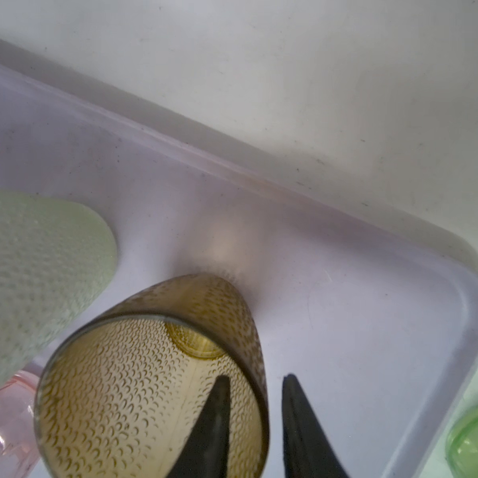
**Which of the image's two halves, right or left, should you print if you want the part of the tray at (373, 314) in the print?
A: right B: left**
A

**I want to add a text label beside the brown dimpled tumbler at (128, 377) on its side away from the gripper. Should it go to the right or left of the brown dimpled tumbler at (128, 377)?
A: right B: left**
B

